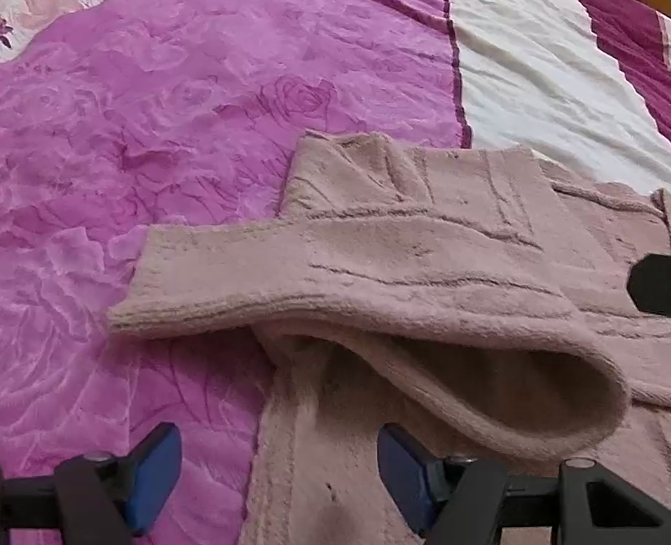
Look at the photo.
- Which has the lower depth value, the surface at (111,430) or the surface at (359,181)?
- The surface at (111,430)
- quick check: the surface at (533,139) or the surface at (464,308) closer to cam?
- The surface at (464,308)
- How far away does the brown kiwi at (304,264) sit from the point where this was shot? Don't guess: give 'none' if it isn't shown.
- none
